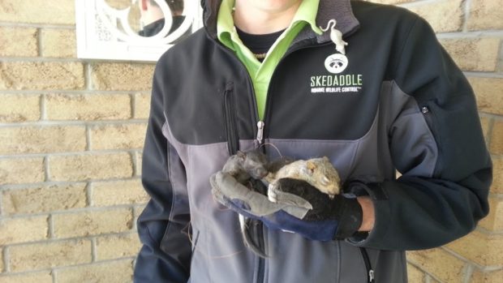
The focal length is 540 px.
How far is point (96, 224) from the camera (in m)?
1.28
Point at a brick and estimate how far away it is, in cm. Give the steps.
Pixel: (88, 106)
Edge pixels: (45, 106), (130, 106)
Span in pixels = 130 - 45 = 85 px
True span ≈ 19.0 cm
Distance = focal length × true span / span in pixels = 540 × 19.0 / 85 = 120.7 cm
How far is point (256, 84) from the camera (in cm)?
82.1
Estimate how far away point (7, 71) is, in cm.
114.7
